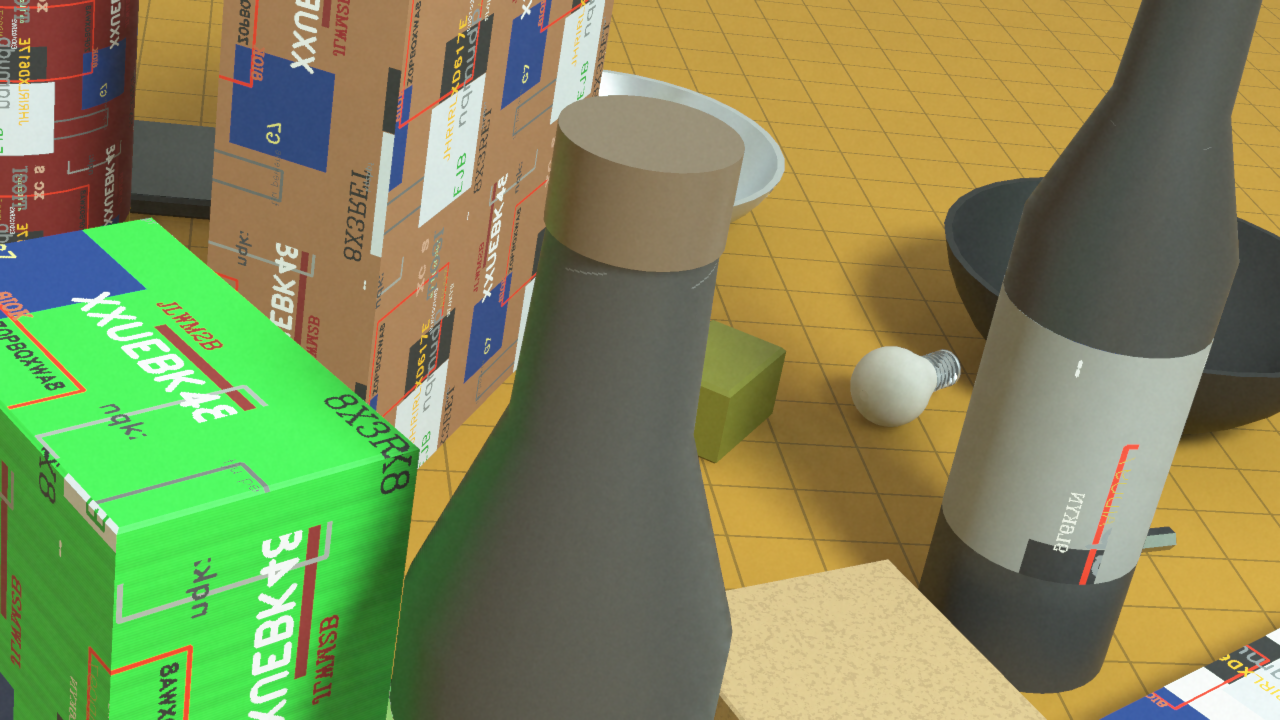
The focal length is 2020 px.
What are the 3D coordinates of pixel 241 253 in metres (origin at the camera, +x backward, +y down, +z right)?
(-0.580, -0.031, -0.115)

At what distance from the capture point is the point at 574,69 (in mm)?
672

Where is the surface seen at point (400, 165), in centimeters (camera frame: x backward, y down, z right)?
(-55.6, -5.4, -6.6)

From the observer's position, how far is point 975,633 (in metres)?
0.593

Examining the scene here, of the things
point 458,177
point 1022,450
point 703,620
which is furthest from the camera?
point 458,177

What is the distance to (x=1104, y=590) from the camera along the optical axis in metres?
0.583

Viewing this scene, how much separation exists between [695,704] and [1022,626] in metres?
0.256

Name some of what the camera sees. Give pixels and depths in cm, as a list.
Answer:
- bulb (900, 383): 70.4 cm

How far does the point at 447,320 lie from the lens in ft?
2.069

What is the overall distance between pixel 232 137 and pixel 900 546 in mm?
250

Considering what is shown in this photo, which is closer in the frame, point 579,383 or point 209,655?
point 579,383

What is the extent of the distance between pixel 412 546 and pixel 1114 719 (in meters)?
0.212

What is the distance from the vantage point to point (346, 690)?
39.5 cm

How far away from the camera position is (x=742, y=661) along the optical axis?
0.543m

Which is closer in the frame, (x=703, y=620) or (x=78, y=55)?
(x=703, y=620)

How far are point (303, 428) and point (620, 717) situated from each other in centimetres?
8.3

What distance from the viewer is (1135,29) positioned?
0.527 meters

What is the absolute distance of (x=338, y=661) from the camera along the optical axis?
1.278 ft
